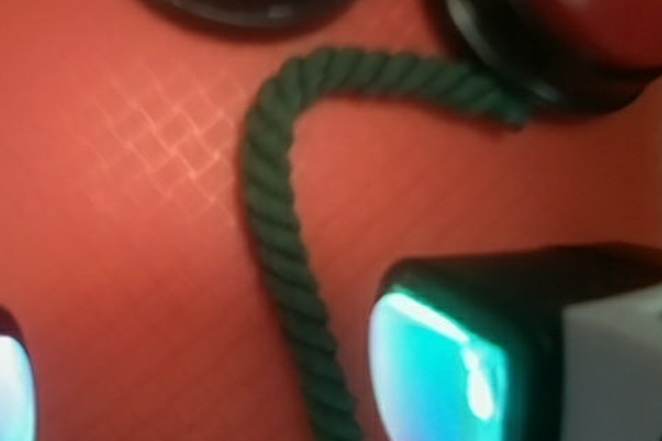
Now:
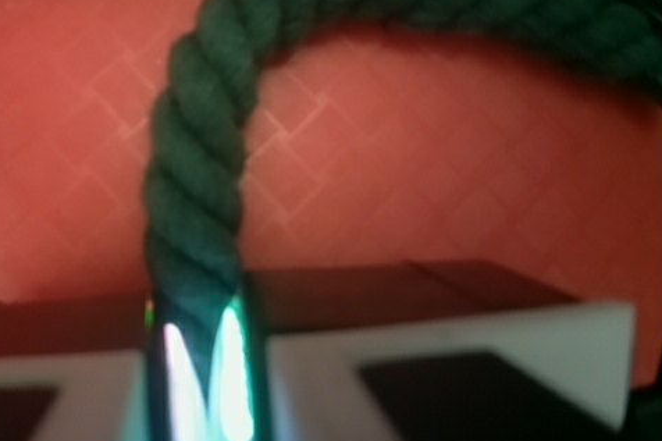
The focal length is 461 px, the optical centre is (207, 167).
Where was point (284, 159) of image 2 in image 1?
[323, 160]
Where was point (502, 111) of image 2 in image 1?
[439, 141]
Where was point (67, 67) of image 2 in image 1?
[203, 100]
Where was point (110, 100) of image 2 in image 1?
[228, 121]
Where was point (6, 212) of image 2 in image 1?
[165, 180]
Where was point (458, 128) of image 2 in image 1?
[415, 149]
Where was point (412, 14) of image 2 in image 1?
[394, 86]
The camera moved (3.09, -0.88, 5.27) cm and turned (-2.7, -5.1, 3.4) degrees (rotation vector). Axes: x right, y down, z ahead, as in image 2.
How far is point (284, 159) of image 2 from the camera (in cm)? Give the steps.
Same point in image 1: (323, 160)
Lens distortion: small
With the camera's turn undone = (323, 160) rotated by (2.7, 5.1, -3.4) degrees = (367, 129)
Disparity in x = 367 - 284 = 83 px
Pixels from centre = 367 - 207 = 160 px
Depth = (focal length * move right - pixels from centre * move ahead) / disparity = (461 * 3.09 - 160 * 5.27) / 83 = (1424.49 - 843.2) / 83 = 581.29 / 83 = 7.0 cm
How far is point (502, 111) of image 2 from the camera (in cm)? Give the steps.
Same point in image 1: (439, 141)
Lens distortion: too large to triangulate
Estimated depth: about 7.0 cm
